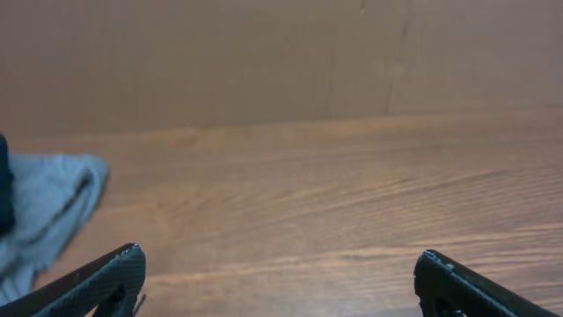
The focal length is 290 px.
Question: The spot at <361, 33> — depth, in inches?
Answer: 22.0 in from the camera.

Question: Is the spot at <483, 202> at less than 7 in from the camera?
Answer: No

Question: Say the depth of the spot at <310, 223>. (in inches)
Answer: It's about 13.9 in away.

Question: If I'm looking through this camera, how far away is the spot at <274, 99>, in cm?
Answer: Around 59.8 cm.

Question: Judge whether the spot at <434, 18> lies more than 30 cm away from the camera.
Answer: Yes

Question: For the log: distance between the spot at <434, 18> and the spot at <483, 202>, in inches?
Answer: They're about 15.3 in apart.

